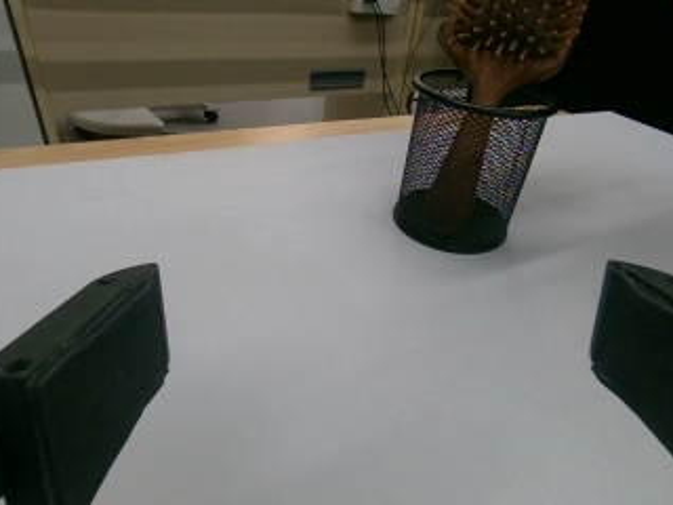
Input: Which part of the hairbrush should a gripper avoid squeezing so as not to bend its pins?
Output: The bristled head
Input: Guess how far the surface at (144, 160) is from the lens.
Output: 37.7 centimeters.
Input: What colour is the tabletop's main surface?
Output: The tabletop's main surface is white or pale grey.
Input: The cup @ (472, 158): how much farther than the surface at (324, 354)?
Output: 5.1 centimeters.
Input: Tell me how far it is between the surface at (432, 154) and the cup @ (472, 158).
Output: 2.5 centimeters.
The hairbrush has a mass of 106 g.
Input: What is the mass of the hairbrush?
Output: 106 g
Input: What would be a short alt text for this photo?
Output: Hairbrush standing in a mesh holder on a table
